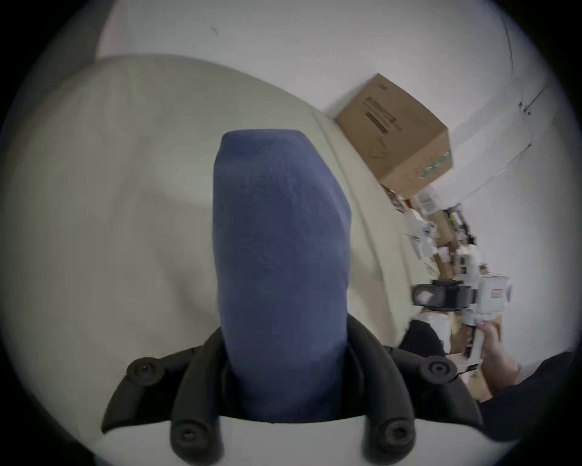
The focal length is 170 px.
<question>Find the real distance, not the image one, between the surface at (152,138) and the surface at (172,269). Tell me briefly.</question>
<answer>Just about 225 mm.</answer>
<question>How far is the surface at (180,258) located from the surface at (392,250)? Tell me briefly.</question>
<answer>Straight line: 596 mm.</answer>
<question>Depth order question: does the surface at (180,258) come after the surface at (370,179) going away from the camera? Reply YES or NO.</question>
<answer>NO.</answer>
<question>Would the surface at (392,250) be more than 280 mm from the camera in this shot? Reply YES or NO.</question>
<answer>YES.</answer>
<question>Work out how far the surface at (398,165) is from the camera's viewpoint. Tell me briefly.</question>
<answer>Roughly 729 mm from the viewpoint.</answer>
